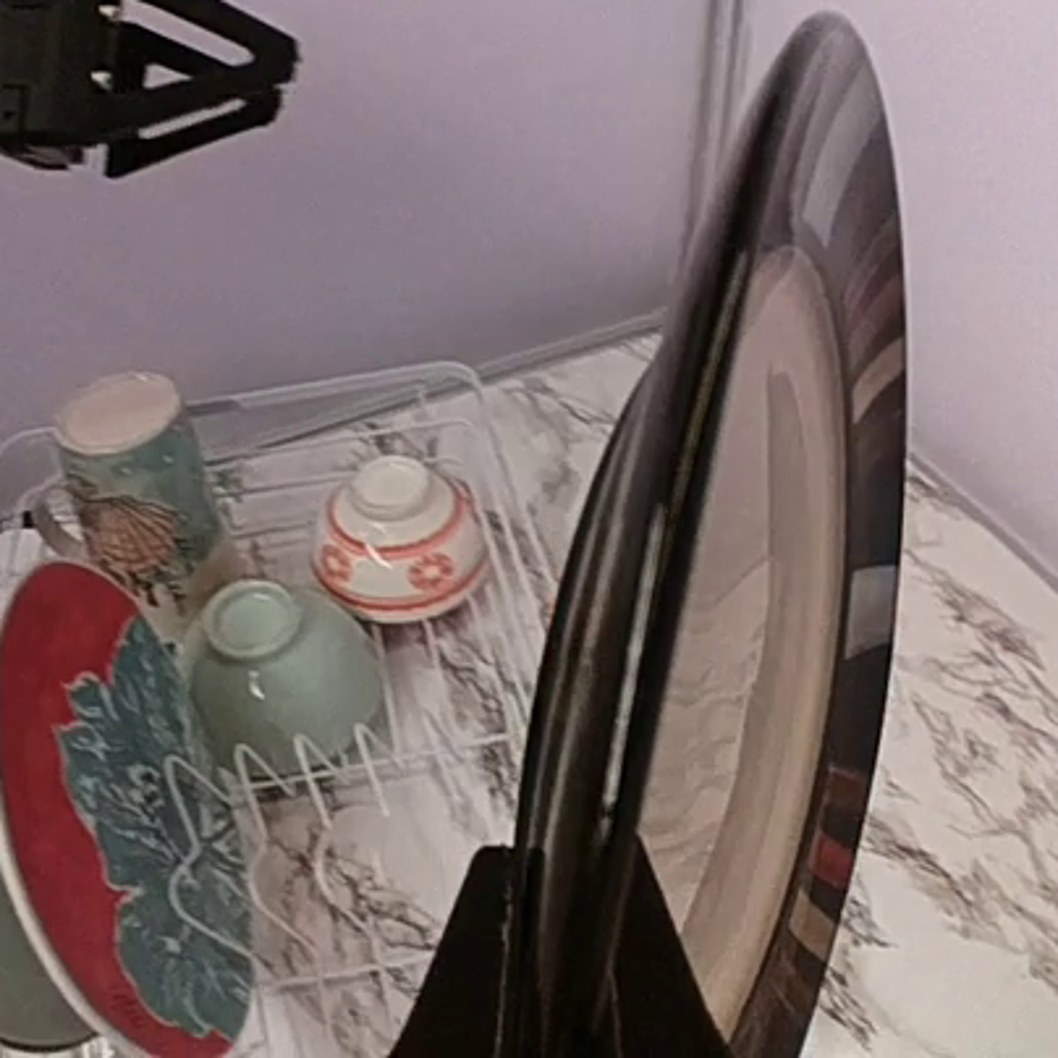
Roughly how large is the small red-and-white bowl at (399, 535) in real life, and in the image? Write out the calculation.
Physical size ≈ 9.7 cm
Edge pixels: (400, 456), (400, 621)
Size in the image = 621 − 456 = 165 px
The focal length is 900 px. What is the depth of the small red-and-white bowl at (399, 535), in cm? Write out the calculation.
Depth = focal length × physical size / size in the image = 900 × 9.7 / 165 = 52.9 cm
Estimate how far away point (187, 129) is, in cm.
34.8
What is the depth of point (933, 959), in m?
0.368
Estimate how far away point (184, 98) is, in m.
0.254
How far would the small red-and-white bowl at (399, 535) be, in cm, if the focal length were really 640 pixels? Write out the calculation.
Depth = focal length × physical size / size in the image = 640 × 9.7 / 165 = 37.6 cm
